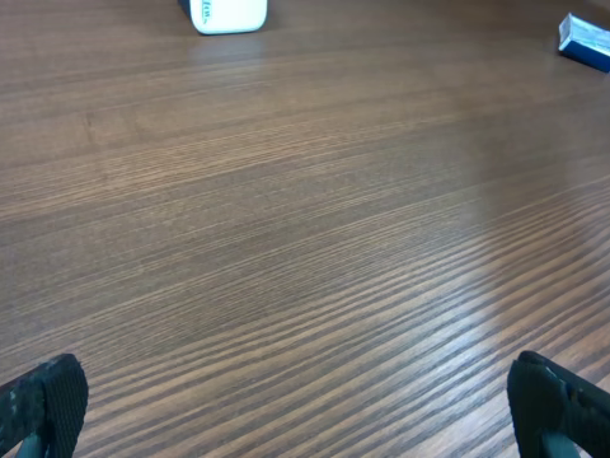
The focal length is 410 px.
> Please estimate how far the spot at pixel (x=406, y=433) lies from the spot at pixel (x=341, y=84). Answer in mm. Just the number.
340
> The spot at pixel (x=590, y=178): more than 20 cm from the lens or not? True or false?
true
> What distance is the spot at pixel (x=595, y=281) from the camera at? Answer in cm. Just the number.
31.3
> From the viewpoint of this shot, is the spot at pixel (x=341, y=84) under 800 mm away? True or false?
true
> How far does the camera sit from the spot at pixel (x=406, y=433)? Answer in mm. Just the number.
215
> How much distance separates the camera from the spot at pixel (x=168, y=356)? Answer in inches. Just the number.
8.6
